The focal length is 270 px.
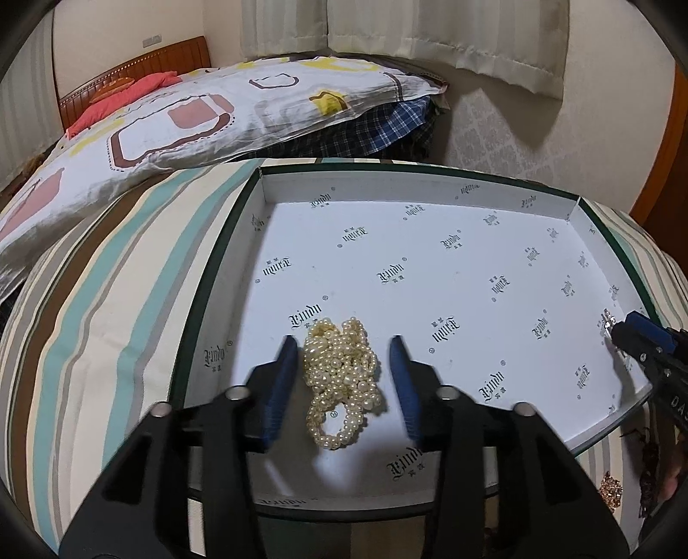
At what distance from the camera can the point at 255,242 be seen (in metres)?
0.183

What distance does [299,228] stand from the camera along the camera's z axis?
19.4 cm

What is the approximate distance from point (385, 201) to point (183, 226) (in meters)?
0.179

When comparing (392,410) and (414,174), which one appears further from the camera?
(414,174)

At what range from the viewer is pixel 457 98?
667 millimetres

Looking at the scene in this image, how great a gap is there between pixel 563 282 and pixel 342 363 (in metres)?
0.192

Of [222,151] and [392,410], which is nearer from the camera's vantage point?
[392,410]

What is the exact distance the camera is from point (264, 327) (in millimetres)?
140

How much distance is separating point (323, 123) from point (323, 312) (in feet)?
1.630

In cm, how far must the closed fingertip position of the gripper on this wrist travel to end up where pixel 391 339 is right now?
2.6

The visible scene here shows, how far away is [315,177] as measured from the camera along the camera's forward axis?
200mm

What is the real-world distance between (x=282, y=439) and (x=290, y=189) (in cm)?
18.0

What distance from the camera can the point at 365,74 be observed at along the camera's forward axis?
0.568 m

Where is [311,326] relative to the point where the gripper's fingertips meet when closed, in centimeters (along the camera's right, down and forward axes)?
(-1.7, -0.8, 1.1)

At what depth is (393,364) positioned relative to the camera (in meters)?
0.110

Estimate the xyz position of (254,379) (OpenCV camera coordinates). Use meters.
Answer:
(-0.032, 0.036, 0.085)

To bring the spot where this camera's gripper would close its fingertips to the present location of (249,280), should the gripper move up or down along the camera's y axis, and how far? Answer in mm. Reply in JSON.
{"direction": "up", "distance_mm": 33}

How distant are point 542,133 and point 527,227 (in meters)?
0.653

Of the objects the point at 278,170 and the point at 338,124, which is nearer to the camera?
the point at 278,170

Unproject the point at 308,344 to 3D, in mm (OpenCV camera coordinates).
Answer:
(-17, 32, 123)

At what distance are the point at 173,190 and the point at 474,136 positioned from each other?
87.6 centimetres

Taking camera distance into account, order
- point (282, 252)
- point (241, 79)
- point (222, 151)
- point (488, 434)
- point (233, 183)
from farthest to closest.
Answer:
point (241, 79) > point (222, 151) > point (233, 183) > point (282, 252) > point (488, 434)

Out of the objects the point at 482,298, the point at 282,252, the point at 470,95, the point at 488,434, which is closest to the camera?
the point at 488,434

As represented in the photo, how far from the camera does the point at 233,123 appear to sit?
15.87 inches

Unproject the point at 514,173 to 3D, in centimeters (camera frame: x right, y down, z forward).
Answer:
(56.0, -34.1, 69.0)

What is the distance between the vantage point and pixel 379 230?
19.2 centimetres

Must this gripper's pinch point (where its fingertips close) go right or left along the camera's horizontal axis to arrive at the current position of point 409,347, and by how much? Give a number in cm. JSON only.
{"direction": "right", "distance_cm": 3.5}
